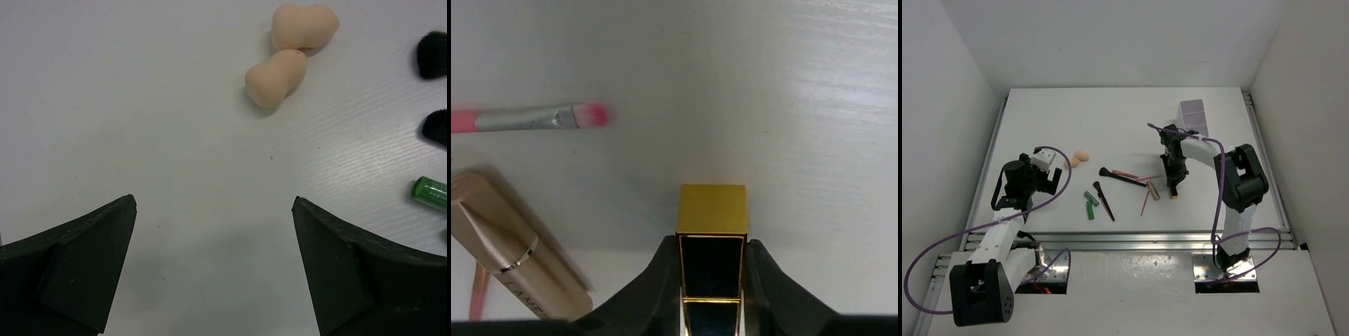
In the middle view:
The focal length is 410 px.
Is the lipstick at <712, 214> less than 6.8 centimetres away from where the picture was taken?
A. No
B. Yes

A

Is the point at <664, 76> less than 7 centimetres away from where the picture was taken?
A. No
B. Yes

A

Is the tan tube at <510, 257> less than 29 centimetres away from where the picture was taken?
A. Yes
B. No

A

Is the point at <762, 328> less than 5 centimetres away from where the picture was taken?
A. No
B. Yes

A

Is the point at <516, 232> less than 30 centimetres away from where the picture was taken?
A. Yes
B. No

A

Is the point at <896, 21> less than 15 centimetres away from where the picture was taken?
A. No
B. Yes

B

